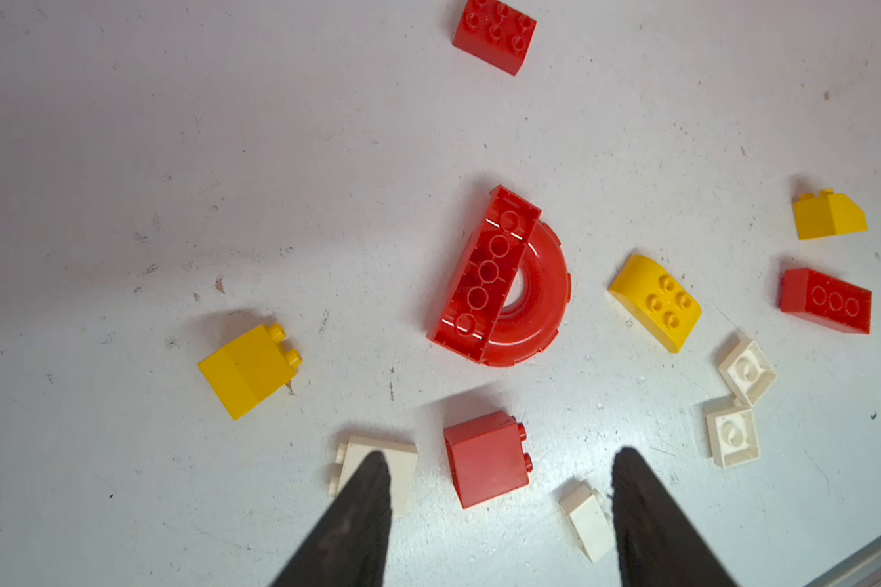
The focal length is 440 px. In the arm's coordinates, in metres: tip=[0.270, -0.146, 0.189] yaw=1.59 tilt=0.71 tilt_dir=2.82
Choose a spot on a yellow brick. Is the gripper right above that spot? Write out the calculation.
Yellow brick: pixel (647, 290)
Spot straight below the gripper: (412, 381)
Error right in the image ≈ 0.150 m
Error up in the image ≈ 0.050 m
Image right, in the arm's axes = (cos(yaw), sin(yaw)) = (cos(1.59), sin(1.59)) = (-0.019, 1.000)
Image up, in the arm's axes = (-sin(yaw), cos(yaw)) = (-1.000, -0.019)
Move = error right × image right + error up × image up = 0.150 × (-0.019, 1.000) + 0.050 × (-1.000, -0.019) = (-0.053, 0.149) m
New position = tip + move = (0.270, -0.146) + (-0.053, 0.149) = (0.217, 0.003) m
Distance to move = √((-0.053)² + 0.149²) = 0.158 m
Lined up (within 0.02 m)? 0.158 ≥ 0.02, so no
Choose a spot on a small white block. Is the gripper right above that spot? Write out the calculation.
Small white block: pixel (581, 506)
Spot straight below the gripper: (412, 381)
Error right in the image ≈ 0.102 m
Error up in the image ≈ -0.070 m
Image right, in the arm's axes = (cos(yaw), sin(yaw)) = (cos(1.59), sin(1.59)) = (-0.019, 1.000)
Image up, in the arm's axes = (-sin(yaw), cos(yaw)) = (-1.000, -0.019)
Move = error right × image right + error up × image up = 0.102 × (-0.019, 1.000) + (-0.070) × (-1.000, -0.019) = (0.068, 0.103) m
New position = tip + move = (0.270, -0.146) + (0.068, 0.103) = (0.338, -0.043) m
Distance to move = √(0.068² + 0.103²) = 0.123 m
Lined up (within 0.02 m)? 0.123 ≥ 0.02, so no
